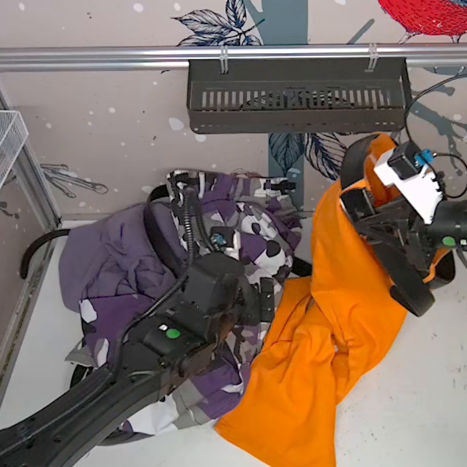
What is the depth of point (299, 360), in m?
0.93
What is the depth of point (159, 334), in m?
0.58
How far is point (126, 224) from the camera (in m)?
1.06
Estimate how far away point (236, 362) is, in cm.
89.1
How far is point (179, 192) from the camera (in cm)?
107.8
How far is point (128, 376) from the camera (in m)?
0.52
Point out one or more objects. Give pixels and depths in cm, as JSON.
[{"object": "black hanging wire basket", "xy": [225, 96], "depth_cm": 95.9}]
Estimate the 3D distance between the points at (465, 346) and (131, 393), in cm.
72.4
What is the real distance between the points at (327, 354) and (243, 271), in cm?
36.9
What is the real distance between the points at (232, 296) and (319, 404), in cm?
35.8
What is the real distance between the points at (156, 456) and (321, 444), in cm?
28.5
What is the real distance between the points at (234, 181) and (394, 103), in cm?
41.3
